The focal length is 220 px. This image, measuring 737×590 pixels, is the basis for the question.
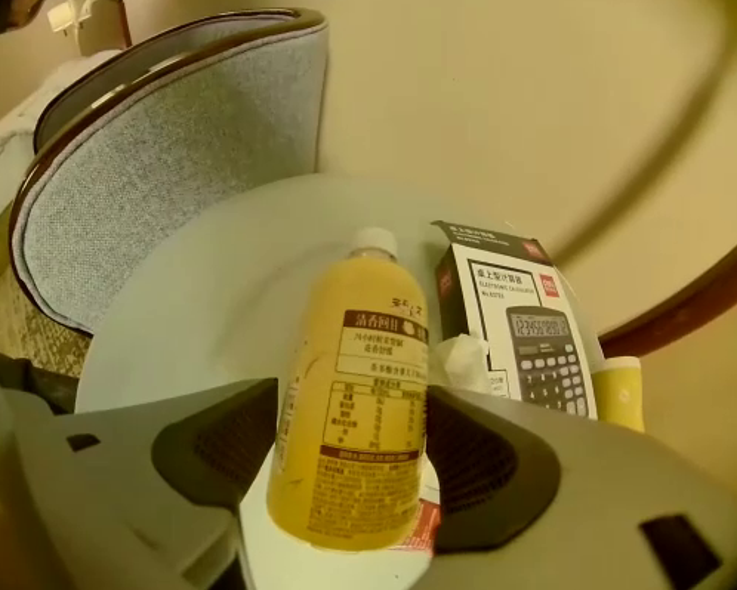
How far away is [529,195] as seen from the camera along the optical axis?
42.5cm

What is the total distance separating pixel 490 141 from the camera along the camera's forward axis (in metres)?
0.377

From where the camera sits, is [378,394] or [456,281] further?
[456,281]

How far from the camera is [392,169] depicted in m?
0.541

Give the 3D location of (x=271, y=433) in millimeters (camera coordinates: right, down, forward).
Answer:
(-39, 59, 81)

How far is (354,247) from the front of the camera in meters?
0.109

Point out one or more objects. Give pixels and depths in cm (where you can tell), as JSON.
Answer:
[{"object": "crumpled tissue", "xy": [465, 363], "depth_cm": 12.2}, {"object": "yellow juice bottle", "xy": [354, 422], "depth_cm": 6.8}, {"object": "red wrapper", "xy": [418, 528]}]

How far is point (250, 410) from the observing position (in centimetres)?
6.8

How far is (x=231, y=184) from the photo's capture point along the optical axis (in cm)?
25.8

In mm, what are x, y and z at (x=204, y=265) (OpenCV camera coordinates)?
(-126, -21, 145)

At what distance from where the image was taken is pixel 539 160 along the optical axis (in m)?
0.355

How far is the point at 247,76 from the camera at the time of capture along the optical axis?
0.549 feet

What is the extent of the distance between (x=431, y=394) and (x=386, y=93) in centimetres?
57.0

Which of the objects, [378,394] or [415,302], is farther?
[415,302]

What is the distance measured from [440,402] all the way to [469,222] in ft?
0.648

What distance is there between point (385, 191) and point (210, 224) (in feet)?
0.565

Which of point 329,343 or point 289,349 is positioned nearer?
point 329,343

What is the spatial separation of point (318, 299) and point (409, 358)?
0.044 meters
